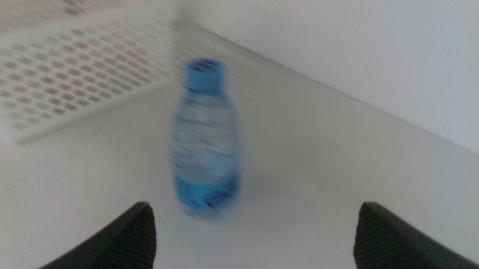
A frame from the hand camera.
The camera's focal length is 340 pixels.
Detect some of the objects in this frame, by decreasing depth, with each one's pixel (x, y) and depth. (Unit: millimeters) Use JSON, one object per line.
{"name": "white plastic basket", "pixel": [62, 62], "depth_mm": 402}
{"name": "blue plastic bottle", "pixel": [205, 145], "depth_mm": 274}

